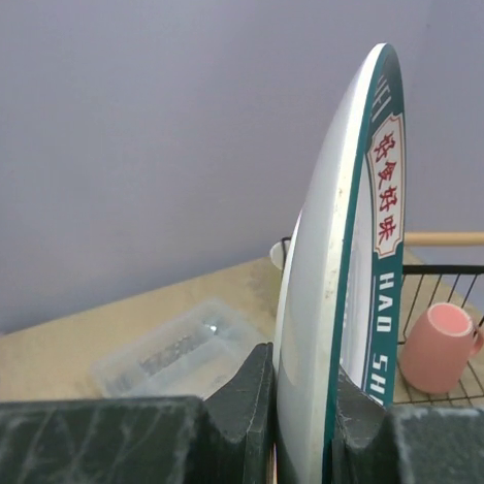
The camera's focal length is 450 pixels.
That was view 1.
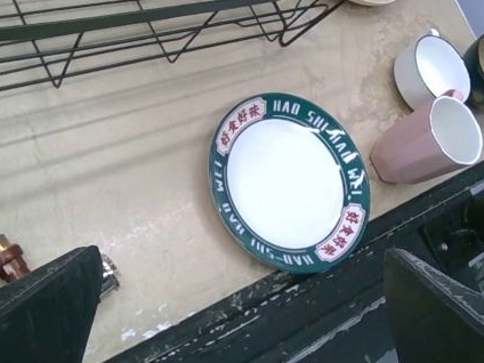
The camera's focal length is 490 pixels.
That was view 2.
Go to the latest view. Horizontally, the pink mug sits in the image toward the right.
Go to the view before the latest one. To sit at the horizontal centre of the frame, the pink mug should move left.
